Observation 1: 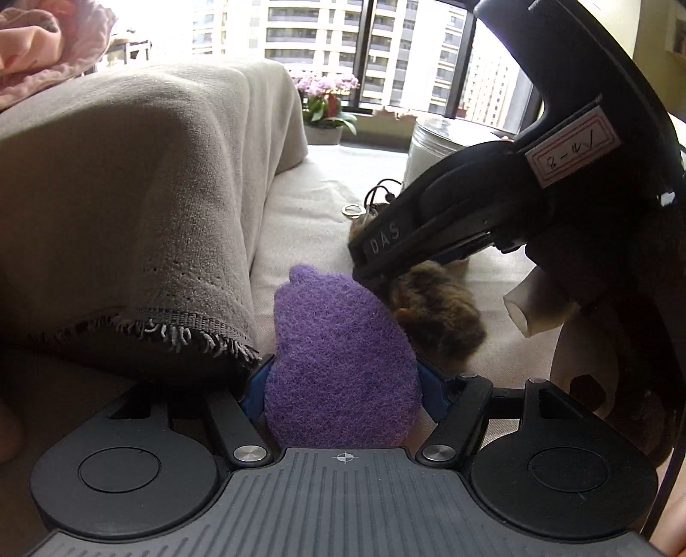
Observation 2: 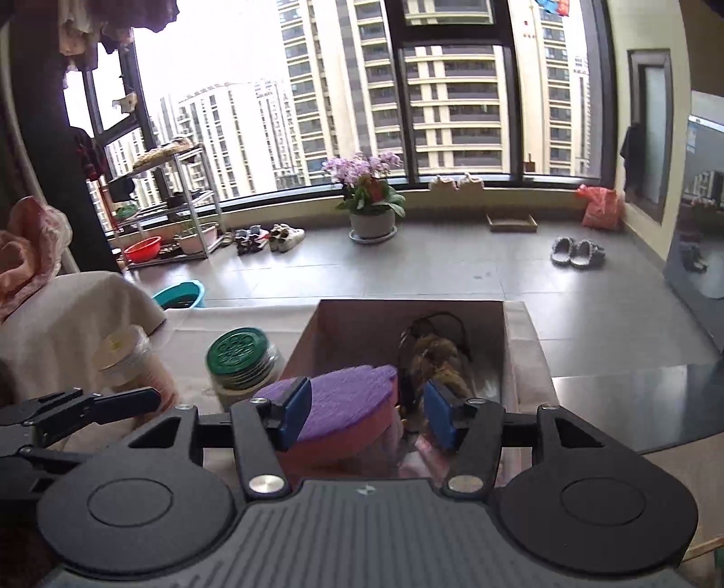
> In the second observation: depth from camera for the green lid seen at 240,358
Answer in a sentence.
Relative to the camera, the green lid seen at 240,358 sits at a depth of 0.28 meters.
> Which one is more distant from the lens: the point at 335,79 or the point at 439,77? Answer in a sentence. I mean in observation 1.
When the point at 335,79 and the point at 439,77 are compared by camera distance, the farther is the point at 439,77.
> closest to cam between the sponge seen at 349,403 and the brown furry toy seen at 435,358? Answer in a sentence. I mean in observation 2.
Of the two, the sponge seen at 349,403 and the brown furry toy seen at 435,358, the one nearest the camera is the sponge.
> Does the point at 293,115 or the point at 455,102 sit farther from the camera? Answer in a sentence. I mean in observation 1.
For the point at 293,115 versus the point at 455,102, the deeper object is the point at 455,102.
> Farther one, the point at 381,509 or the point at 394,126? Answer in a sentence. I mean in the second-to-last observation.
Of the point at 381,509 and the point at 394,126, the camera is farther from the point at 394,126.
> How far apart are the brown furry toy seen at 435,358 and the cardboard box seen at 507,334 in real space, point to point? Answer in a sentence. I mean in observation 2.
The cardboard box seen at 507,334 lies at a distance from the brown furry toy seen at 435,358 of about 0.07 meters.
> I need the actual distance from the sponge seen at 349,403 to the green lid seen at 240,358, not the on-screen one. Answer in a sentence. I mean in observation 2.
The green lid seen at 240,358 lies at a distance from the sponge seen at 349,403 of about 0.12 meters.
